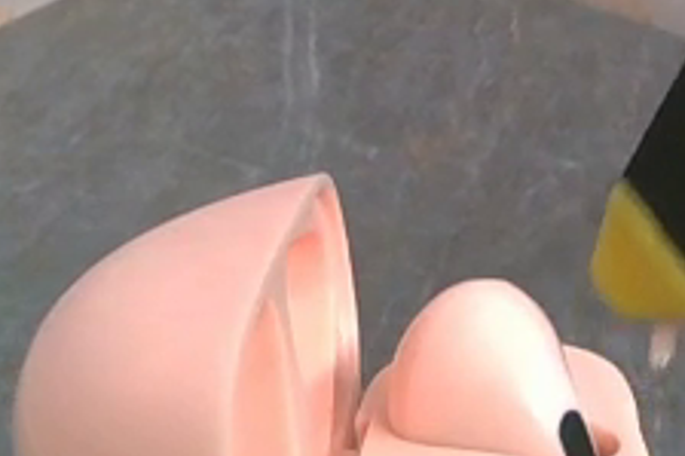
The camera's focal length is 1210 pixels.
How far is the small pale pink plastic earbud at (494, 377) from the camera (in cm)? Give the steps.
True span ≈ 1.2 cm
Opposite edges: (484, 449), (508, 286)
Span in the image = √((508 − 484)² + (449 − 286)²) = 165 px
Distance from the camera = focal length × true span / span in the image = 1210 × 1.2 / 165 = 8.8 cm
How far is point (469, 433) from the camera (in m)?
0.08
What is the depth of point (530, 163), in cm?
62.4
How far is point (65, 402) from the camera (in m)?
0.06
